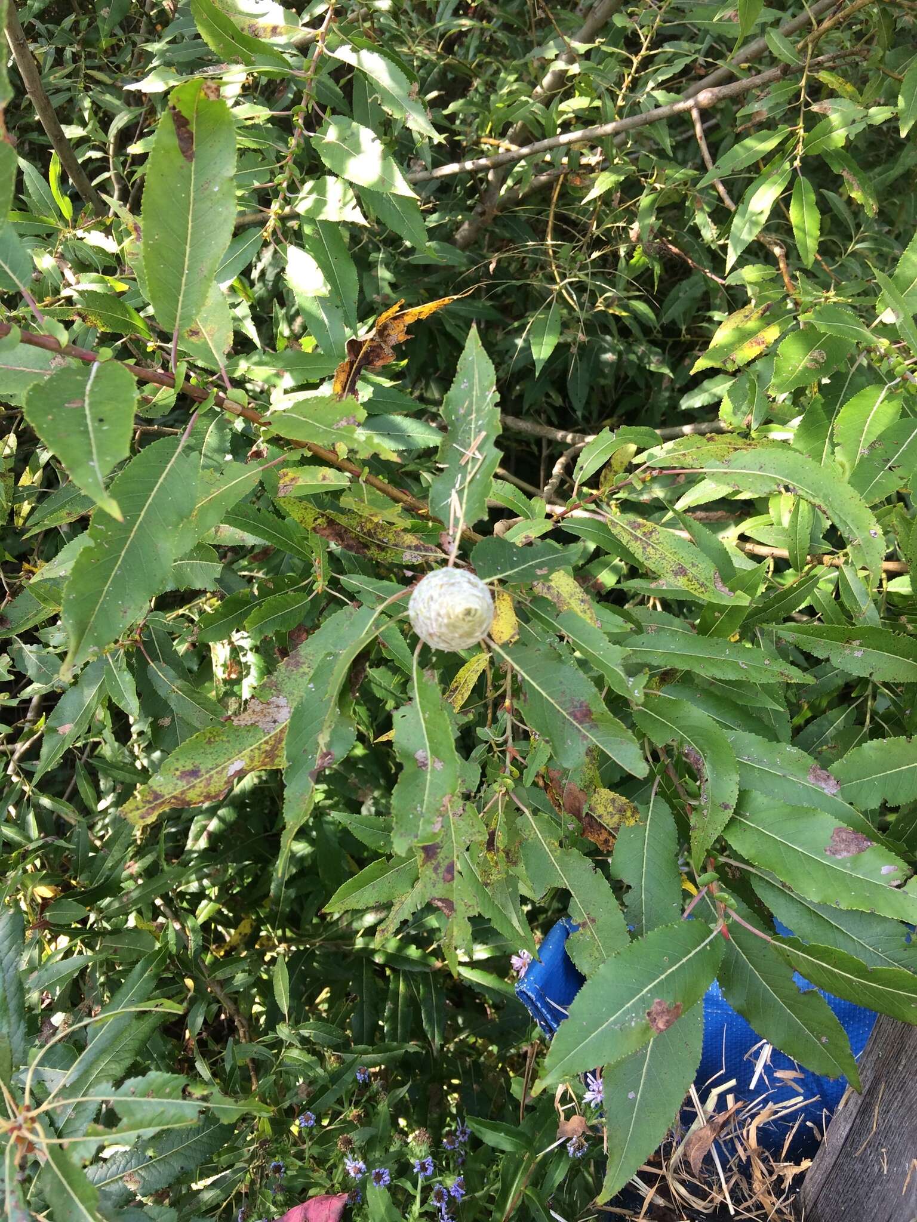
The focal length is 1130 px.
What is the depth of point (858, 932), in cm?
39.5
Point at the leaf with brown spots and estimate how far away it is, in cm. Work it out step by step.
Pixel: (239, 734)
Opposite edges: (138, 825), (356, 615)
Size in pixels = sqrt((356 - 138)^2 + (825 - 615)^2) = 303 px
Real size: about 9.5 cm
Depth = focal length * real size / size in pixels = 1130 * 9.5 / 303 = 35.4 cm
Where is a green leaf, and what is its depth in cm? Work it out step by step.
Pixel: (186, 203)
Opposite edges: (174, 335), (200, 81)
Size in pixels = sqrt((200 - 174)^2 + (335 - 81)^2) = 255 px
Real size: about 7.6 cm
Depth = focal length * real size / size in pixels = 1130 * 7.6 / 255 = 33.7 cm
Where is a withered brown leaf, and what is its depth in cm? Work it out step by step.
Pixel: (382, 342)
Opposite edges: (334, 384), (470, 289)
Size in pixels = sqrt((470 - 334)^2 + (384 - 289)^2) = 166 px
Real size: about 5.9 cm
Depth = focal length * real size / size in pixels = 1130 * 5.9 / 166 = 40.2 cm
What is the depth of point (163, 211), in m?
0.335
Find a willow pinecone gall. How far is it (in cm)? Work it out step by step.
Pixel: (451, 608)
Opposite edges: (409, 602), (493, 617)
Size in pixels = sqrt((493 - 409)^2 + (617 - 602)^2) = 85 px
Real size: about 2.5 cm
Depth = focal length * real size / size in pixels = 1130 * 2.5 / 85 = 33.2 cm
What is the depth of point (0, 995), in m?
0.485
